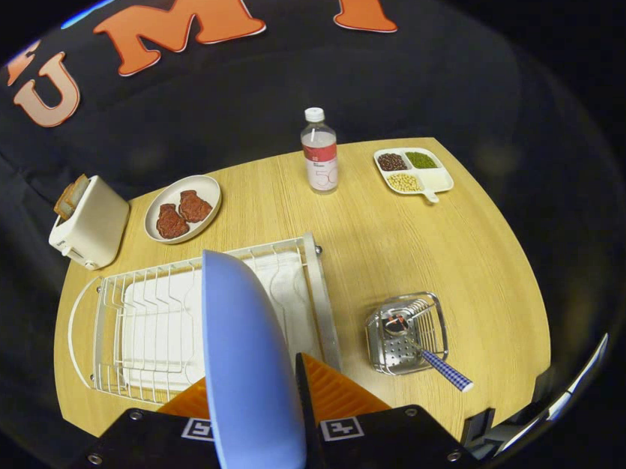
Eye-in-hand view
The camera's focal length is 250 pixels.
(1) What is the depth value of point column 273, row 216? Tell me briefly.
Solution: Roughly 0.445 metres.
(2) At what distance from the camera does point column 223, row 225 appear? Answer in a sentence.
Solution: Point column 223, row 225 sits about 0.445 metres away.
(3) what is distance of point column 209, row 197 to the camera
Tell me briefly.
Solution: Maybe 0.485 metres.
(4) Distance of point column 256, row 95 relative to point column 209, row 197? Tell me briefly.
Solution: Just about 0.285 metres.
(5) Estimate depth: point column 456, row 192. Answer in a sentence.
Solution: The depth is 0.442 metres.
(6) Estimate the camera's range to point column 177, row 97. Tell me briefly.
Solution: 0.406 metres.
